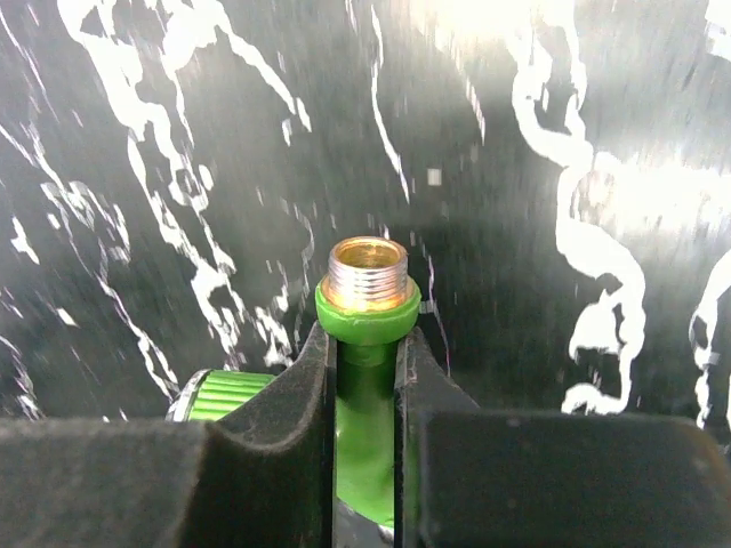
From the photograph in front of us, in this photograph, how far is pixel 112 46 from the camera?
0.549 ft

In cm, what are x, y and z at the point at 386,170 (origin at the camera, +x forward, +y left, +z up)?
(15.8, -0.7, 3.3)

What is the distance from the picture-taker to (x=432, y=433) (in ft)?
0.130

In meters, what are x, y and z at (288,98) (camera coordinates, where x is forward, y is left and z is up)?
(0.158, 0.024, 0.055)

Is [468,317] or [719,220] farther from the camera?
[468,317]

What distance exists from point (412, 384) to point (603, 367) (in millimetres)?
97

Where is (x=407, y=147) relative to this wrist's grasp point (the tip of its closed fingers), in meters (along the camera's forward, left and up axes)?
(0.004, -0.010, 0.058)

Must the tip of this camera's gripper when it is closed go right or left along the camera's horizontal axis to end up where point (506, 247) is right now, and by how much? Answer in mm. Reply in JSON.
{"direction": "right", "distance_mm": 43}

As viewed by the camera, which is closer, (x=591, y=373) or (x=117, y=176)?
(x=591, y=373)

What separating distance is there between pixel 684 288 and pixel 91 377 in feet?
0.781

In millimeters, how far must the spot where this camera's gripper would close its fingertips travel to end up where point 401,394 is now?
57

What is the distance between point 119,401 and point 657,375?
220 mm

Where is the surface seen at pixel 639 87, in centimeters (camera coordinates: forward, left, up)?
(13.0, -7.5, 5.1)

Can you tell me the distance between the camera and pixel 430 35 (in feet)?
0.459

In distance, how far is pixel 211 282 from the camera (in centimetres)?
19.1

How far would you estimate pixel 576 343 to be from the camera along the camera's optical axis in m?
0.161

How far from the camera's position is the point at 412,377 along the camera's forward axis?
9.9 centimetres

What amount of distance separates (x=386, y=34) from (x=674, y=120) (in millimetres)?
84

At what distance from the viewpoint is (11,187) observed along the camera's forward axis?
0.657 ft

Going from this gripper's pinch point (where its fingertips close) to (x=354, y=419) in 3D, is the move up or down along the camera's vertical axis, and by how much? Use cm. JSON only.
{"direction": "down", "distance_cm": 2.2}

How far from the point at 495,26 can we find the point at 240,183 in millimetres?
95

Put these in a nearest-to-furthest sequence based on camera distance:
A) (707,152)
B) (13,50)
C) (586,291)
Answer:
(707,152), (586,291), (13,50)

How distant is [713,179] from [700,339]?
51 millimetres

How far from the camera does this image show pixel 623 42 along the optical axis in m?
0.127

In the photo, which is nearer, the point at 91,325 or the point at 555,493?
the point at 555,493

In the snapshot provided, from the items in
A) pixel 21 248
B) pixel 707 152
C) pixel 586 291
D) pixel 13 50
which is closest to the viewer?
pixel 707 152

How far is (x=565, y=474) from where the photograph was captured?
31mm
